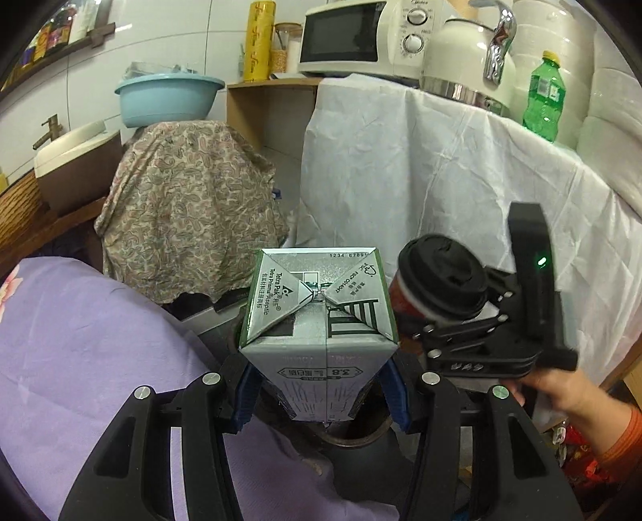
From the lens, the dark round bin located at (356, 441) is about twenty-seven centimetres away.
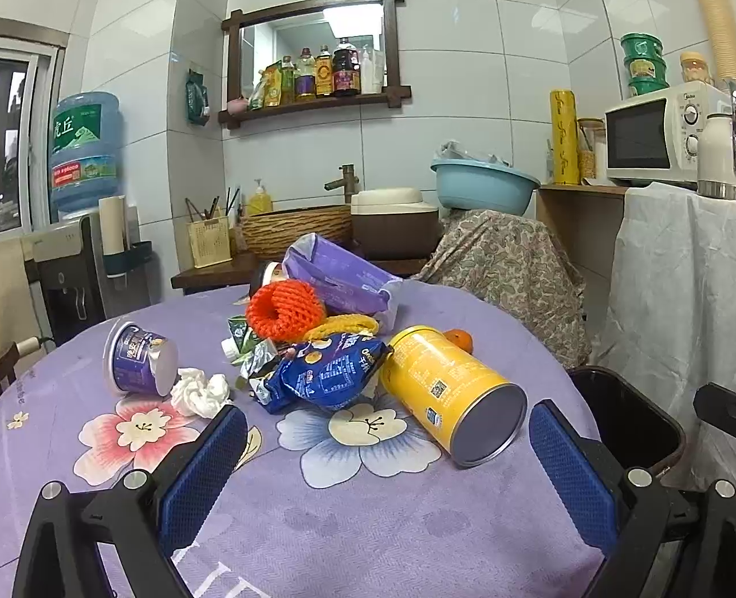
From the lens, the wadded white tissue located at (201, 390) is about twenty-nine centimetres away.
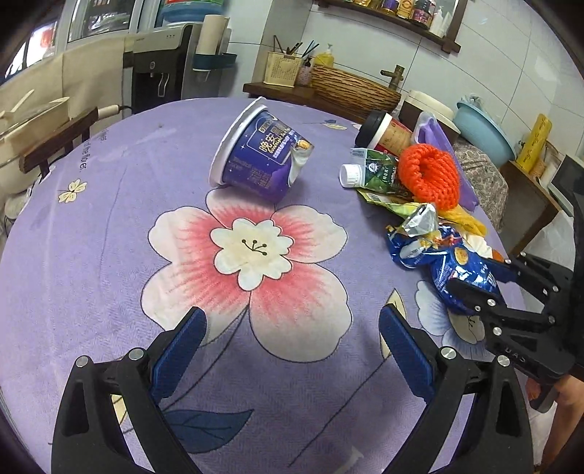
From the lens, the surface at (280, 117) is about thirty-five centimetres away.
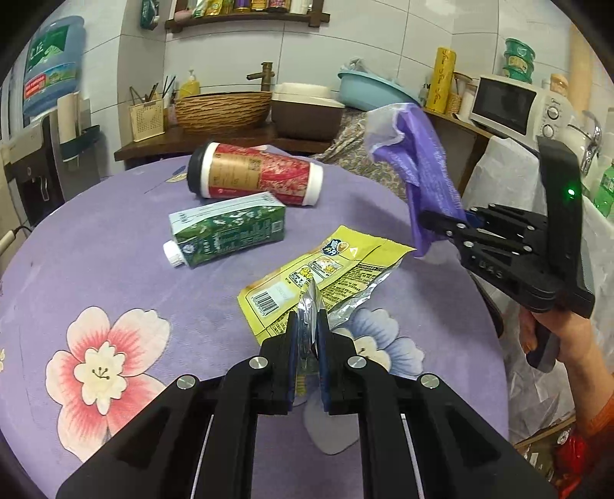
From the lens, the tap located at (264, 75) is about seventy-eight centimetres away.
